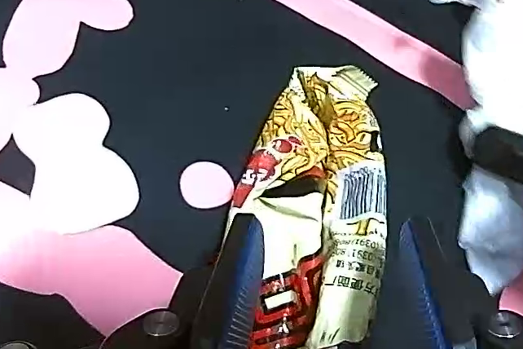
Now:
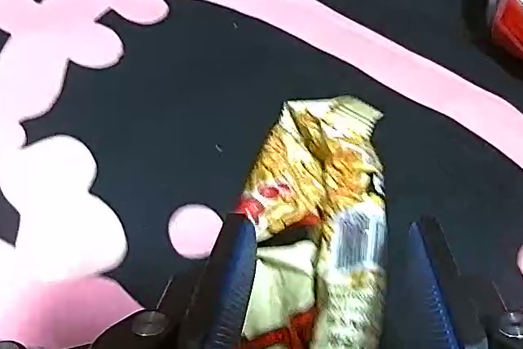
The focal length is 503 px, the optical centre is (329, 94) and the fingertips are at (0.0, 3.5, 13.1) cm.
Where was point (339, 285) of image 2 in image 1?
[344, 233]
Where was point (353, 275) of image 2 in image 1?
[358, 223]
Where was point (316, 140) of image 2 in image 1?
[321, 102]
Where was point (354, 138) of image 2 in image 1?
[358, 101]
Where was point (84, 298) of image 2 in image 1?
[97, 247]
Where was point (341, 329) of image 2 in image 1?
[348, 271]
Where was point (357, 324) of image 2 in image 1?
[362, 266]
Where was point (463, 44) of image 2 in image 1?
[451, 28]
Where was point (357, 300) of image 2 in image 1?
[361, 245]
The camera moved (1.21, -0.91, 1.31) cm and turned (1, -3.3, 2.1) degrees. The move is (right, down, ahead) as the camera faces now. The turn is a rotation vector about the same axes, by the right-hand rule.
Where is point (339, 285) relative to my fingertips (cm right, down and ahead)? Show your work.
In image 1: (344, 233)
Lens distortion: too large to triangulate
Depth ≈ 12.6 cm
Right of the camera ≈ 0.3 cm
Down from the camera ≈ 5.0 cm
Offset = (right, down, depth) − fingertips = (0.3, 5.0, 12.6) − (0.0, 3.5, 13.1) = (0.3, 1.5, -0.5) cm
Would closing now pinch that exact spot? maybe
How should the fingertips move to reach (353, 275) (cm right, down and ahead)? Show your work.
In image 1: (358, 223)
Lens distortion: too large to triangulate
Depth ≈ 12.9 cm
Right of the camera ≈ 0.7 cm
Down from the camera ≈ 4.9 cm
Offset = (right, down, depth) − fingertips = (0.7, 4.9, 12.9) − (0.0, 3.5, 13.1) = (0.7, 1.4, -0.2) cm
Would closing now pinch that exact spot? maybe
